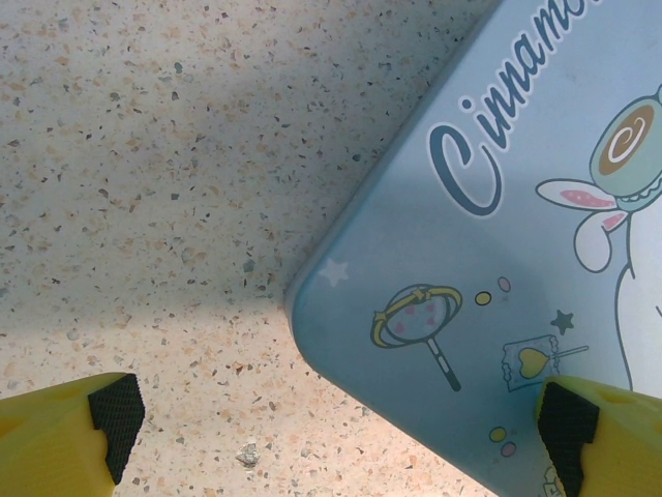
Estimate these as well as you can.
Do we move right or left to line up with the pale blue cartoon-print tin at column 490, row 264? Answer in a sentence.
Answer:
With the gripper as reference, the pale blue cartoon-print tin at column 490, row 264 sits to the right.
Up or down from the gripper's aim in the wrist cam: how far to the pale blue cartoon-print tin at column 490, row 264? Answer in a sentence.
Answer:
In the eye-in-hand camera, the up/down gap between the gripper's aim and the pale blue cartoon-print tin at column 490, row 264 is 27 mm up.
Along the approach direction, how far is the pale blue cartoon-print tin at column 490, row 264 past the fingertips? Answer in a sentence.
Answer:
To be level with the pale blue cartoon-print tin at column 490, row 264, the gripper must still advance 14 mm.
